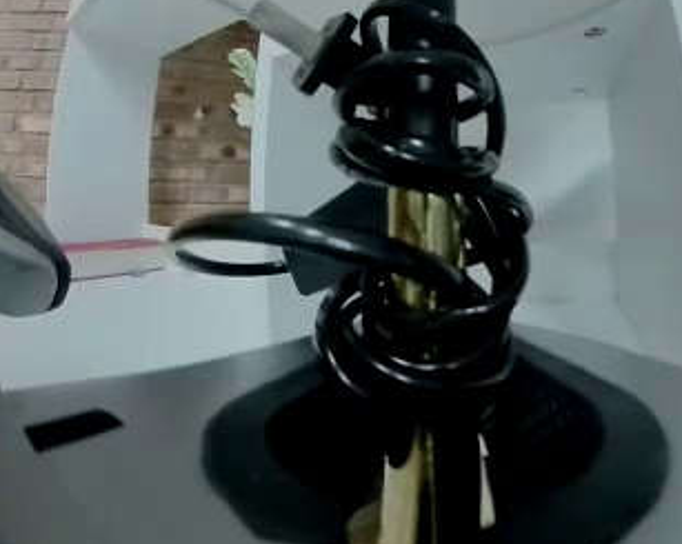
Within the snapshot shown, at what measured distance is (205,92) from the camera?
34.57 inches

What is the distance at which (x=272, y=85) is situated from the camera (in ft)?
0.71

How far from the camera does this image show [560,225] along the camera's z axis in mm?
398

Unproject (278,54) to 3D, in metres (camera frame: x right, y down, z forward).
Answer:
(-0.052, -0.148, 0.210)

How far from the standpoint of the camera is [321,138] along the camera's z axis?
0.25m

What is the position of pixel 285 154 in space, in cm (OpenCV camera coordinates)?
(-4.2, -8.1, 23.5)

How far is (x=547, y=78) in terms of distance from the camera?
218 mm

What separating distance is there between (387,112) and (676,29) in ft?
0.51

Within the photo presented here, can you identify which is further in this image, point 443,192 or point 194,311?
point 194,311

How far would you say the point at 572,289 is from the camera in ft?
1.04

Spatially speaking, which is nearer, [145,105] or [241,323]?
[241,323]

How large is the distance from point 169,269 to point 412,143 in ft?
2.35

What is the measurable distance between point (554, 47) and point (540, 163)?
0.904ft

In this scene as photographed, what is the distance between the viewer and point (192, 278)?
62.1 centimetres

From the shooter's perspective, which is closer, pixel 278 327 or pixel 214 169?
pixel 278 327

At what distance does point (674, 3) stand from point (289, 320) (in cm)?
30.8

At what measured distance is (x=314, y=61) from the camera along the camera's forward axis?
7.5 cm
